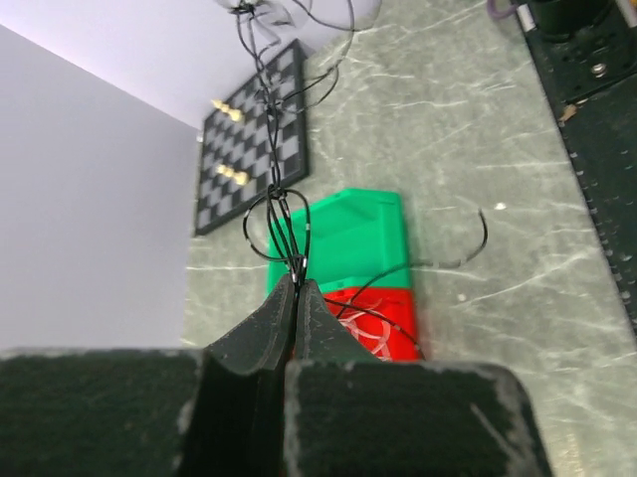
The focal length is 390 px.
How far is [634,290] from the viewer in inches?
12.71

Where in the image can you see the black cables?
(261, 89)

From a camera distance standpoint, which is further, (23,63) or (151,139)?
(151,139)

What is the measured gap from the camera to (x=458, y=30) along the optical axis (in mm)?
521

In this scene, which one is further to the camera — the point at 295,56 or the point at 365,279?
the point at 295,56

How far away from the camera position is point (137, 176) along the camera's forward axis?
811mm

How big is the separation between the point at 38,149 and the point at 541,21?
0.78 meters

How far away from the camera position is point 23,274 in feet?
2.00

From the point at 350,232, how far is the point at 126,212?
48.4cm

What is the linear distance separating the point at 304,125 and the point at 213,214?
0.26m

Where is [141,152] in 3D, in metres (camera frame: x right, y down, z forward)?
(-0.378, -0.191, 0.836)

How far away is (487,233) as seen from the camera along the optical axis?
0.42m

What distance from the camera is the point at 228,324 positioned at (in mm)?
680

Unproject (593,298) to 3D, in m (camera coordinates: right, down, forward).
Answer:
(0.244, 0.051, 0.340)

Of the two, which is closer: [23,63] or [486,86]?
[486,86]

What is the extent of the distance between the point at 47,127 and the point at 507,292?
796 mm

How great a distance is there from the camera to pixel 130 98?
2.802 ft

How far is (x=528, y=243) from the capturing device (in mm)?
390
